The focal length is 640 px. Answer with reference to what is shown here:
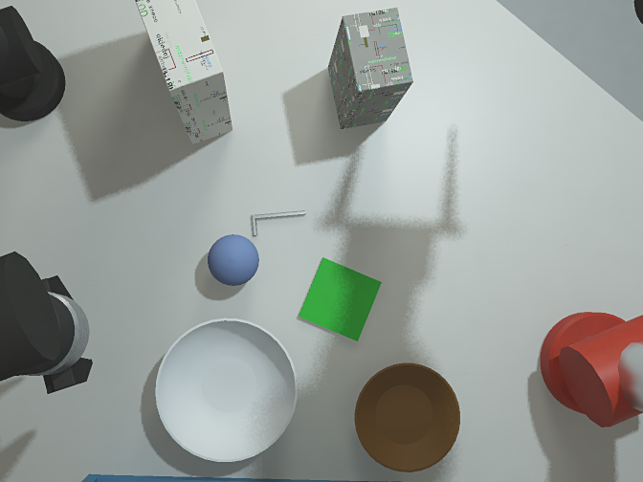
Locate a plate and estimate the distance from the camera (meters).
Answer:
(407, 417), 0.860 meters

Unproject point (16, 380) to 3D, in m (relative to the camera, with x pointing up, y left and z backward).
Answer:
(-0.181, 0.396, -0.820)

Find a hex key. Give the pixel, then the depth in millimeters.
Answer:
(273, 215), 866 millimeters

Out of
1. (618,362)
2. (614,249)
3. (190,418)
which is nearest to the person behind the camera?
(618,362)

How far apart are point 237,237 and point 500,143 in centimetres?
39.6

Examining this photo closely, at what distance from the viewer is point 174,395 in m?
0.82

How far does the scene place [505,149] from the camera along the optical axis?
0.91 meters

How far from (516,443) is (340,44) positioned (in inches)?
22.59

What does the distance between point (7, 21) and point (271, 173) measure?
365 millimetres

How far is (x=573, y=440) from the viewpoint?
882 millimetres

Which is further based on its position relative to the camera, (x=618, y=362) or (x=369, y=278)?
(x=369, y=278)

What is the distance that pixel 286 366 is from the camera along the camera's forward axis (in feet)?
2.69

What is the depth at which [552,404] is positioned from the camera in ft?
2.90

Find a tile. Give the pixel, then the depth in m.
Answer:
[340,299], 0.863 m

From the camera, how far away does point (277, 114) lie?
2.906 ft

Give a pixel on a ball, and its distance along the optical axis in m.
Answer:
[232,260], 0.795 m

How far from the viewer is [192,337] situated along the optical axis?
0.81m

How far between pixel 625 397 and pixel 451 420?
0.701ft

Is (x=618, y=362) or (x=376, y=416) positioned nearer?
(x=618, y=362)

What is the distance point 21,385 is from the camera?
0.82 m

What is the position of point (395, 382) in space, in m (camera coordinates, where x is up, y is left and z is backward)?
(-0.188, -0.099, -0.859)
